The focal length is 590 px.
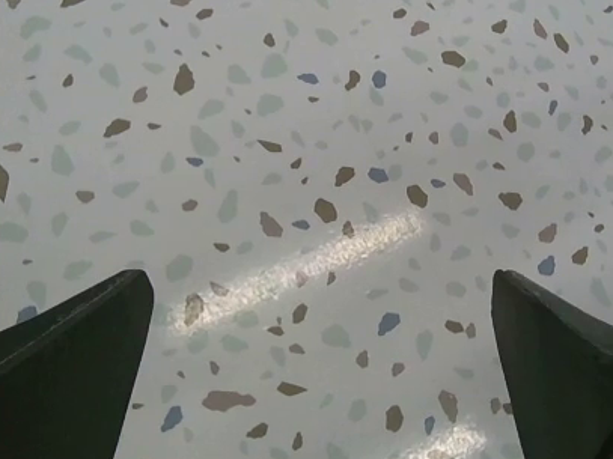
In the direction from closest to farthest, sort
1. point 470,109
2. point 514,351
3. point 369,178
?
point 514,351, point 369,178, point 470,109

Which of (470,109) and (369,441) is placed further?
(470,109)

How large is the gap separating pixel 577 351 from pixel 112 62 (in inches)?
15.50

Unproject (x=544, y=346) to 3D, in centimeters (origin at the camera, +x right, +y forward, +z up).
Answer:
(4.5, 10.9, -2.2)

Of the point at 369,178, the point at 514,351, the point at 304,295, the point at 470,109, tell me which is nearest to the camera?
the point at 514,351

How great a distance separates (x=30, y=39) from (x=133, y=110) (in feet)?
0.283

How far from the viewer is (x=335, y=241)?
1.341 feet

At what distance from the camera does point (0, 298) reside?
0.362m

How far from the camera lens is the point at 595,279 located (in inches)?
17.24

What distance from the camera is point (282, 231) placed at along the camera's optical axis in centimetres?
40.4

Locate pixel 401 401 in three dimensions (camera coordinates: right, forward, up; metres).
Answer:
(0.062, 0.387, -0.111)

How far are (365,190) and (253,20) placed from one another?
0.158 meters

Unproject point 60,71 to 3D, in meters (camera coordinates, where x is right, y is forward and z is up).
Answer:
(-0.168, 0.407, 0.109)

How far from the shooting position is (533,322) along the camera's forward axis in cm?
11.5

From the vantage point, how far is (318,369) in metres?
0.383

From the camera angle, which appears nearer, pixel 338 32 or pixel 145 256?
pixel 145 256

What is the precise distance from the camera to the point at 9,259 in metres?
0.369

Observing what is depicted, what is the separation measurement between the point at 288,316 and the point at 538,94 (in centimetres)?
28.3

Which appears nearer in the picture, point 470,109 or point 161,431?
point 161,431

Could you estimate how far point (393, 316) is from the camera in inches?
15.82

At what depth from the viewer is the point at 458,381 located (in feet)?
1.304

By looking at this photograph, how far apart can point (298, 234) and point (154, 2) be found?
206 mm

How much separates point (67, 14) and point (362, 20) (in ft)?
0.725
